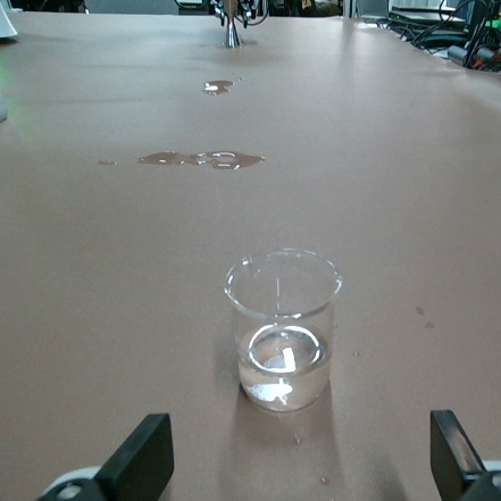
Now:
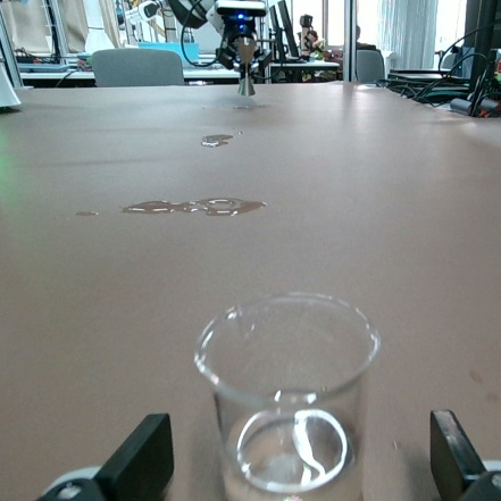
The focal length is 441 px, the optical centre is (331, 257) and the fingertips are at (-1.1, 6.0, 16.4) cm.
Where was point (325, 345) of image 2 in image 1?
[308, 284]
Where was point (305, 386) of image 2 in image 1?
[293, 312]
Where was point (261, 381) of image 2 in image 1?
[263, 307]
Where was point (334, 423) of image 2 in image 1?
[312, 336]
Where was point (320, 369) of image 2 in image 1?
[304, 301]
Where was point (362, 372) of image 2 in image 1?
[333, 302]
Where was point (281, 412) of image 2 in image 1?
[277, 326]
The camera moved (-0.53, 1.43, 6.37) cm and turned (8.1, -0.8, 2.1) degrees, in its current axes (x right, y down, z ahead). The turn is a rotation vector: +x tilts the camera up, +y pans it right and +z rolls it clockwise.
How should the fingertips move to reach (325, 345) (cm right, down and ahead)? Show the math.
Match in image 1: (308, 284)
Lens distortion: small
With the camera's turn undone = (308, 284) rotated by (-8.1, 0.8, -2.1) degrees = (316, 348)
Shift in x = 316 - 325 = -9 px, too small to triangulate
Depth by eye ≈ 21.8 cm
Right of the camera = (x - centre x) × depth / focal length = (325 - 331) × 21.8 / 441 = -0.3 cm
Down from the camera = (y - centre y) × depth / focal length = (345 - 257) × 21.8 / 441 = 4.4 cm
Offset = (right, down, depth) - fingertips = (-0.3, 4.4, 21.8) - (-1.1, 6.0, 16.4) = (0.8, -1.6, 5.4) cm
Is that point where the fingertips would close? no
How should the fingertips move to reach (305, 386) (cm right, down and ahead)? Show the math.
Match in image 1: (293, 312)
Lens distortion: small
With the camera's turn undone = (293, 312) rotated by (-8.1, 0.8, -2.1) degrees = (301, 378)
Shift in y = 378 - 386 = -8 px, too small to triangulate
Depth by eye ≈ 19.2 cm
Right of the camera = (x - centre x) × depth / focal length = (305 - 331) × 19.2 / 441 = -1.1 cm
Down from the camera = (y - centre y) × depth / focal length = (386 - 257) × 19.2 / 441 = 5.6 cm
Offset = (right, down, depth) - fingertips = (-1.1, 5.6, 19.2) - (-1.1, 6.0, 16.4) = (0.0, -0.4, 2.8) cm
Is that point where the fingertips would close? no
